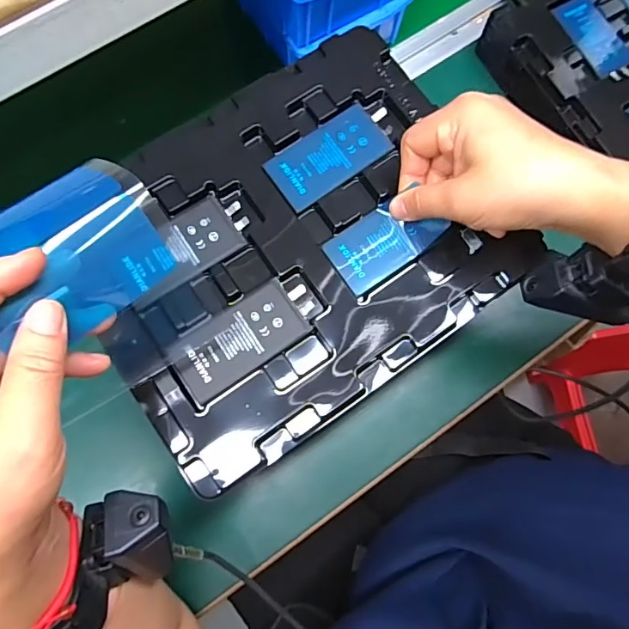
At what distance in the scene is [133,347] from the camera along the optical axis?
30.5 cm

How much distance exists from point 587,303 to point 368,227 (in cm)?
14.5

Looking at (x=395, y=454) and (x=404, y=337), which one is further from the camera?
(x=395, y=454)

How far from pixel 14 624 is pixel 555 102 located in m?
0.55

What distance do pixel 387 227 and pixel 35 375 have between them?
22.9 centimetres

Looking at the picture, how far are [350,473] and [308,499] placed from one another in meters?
0.04

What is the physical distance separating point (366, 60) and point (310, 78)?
0.04 m

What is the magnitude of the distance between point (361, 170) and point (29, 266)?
22.2 centimetres

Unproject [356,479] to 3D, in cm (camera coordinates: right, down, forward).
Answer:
(3.6, 14.2, 42.4)

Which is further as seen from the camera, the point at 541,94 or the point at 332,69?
the point at 541,94

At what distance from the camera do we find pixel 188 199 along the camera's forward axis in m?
0.33

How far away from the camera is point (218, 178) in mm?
337

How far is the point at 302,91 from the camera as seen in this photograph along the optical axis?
1.140ft

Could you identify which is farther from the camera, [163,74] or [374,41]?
[163,74]

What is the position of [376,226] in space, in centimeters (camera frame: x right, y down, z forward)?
(4.2, -6.0, 33.5)

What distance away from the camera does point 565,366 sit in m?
1.06

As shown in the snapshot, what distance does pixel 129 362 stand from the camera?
30.3cm

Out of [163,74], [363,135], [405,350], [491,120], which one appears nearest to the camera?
[491,120]

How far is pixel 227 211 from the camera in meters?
0.33

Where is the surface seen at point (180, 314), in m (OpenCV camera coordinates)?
(-0.085, 0.000, 0.314)

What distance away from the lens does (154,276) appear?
1.047 feet

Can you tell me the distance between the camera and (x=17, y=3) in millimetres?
262

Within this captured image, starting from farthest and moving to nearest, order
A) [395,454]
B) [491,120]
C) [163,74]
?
[163,74], [395,454], [491,120]
